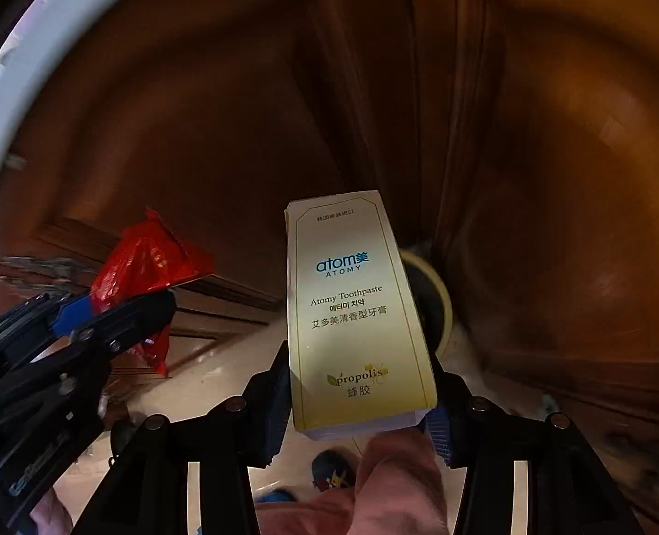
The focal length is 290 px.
Between the spot at (372, 352) and the spot at (538, 267), which is nearer the lens?
the spot at (372, 352)
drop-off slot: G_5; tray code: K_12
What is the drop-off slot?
The drop-off slot is G_5.
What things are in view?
In view are a toothpaste box, a red wrapper, black grippers, wooden panels, a light floor, and a person's pink trousers and dark shoes.
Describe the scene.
A black gripper holds a pale yellow Atomy toothpaste box in front of dark brown wooden panels. Another black gripper on the left holds a shiny red wrapper. Below, someone in pink trousers stands on a light floor.
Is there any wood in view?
Yes, there are brown wooden panels behind the grippers.
